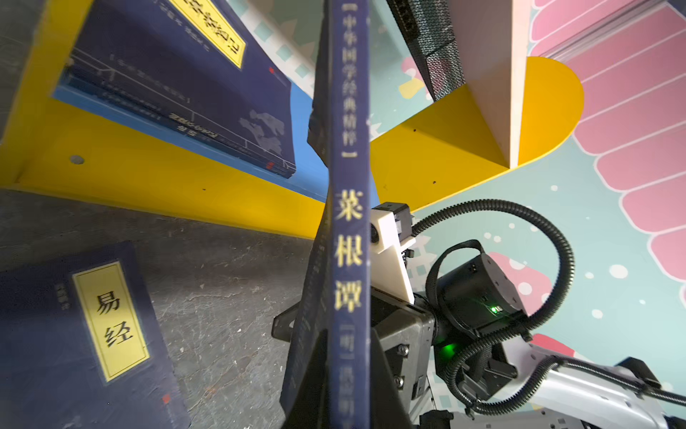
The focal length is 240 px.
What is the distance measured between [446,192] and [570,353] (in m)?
0.528

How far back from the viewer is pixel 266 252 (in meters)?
0.413

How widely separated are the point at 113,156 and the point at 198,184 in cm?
9.1

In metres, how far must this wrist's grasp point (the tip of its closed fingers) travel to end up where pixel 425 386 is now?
0.144

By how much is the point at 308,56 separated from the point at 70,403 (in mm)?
637

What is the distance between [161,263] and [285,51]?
49.0 cm

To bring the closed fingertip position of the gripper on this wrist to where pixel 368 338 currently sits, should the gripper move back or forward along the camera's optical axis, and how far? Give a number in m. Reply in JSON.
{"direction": "back", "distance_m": 0.036}

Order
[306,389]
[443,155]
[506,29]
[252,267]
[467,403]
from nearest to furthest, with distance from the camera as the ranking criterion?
[306,389]
[506,29]
[467,403]
[252,267]
[443,155]

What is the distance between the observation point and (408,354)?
0.170m

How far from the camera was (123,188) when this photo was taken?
266mm

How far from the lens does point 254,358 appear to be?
0.330 m

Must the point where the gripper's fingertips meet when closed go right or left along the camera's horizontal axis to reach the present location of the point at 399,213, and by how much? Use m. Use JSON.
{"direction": "right", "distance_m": 0.046}

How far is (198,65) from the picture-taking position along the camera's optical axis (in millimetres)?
206

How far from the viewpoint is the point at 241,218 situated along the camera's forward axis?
0.382 m

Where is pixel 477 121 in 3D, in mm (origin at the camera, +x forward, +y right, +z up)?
(474, 258, 159)

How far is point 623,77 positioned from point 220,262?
1066mm

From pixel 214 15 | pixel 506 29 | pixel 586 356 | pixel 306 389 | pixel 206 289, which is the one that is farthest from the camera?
pixel 586 356

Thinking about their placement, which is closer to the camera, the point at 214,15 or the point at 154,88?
the point at 154,88

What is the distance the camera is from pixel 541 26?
0.661m

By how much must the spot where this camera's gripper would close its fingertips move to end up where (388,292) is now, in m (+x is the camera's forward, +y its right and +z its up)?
(0.130, 0.039, -0.024)

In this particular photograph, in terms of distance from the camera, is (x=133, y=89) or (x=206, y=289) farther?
(x=206, y=289)

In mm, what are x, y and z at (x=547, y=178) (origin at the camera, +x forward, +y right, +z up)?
(697, 581, 80)

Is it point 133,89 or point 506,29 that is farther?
point 506,29

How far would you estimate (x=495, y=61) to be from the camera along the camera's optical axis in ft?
0.828

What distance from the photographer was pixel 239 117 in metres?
0.238

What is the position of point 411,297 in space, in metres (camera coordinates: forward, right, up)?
(0.218, 0.058, -0.076)

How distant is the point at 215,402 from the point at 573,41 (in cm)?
115.2
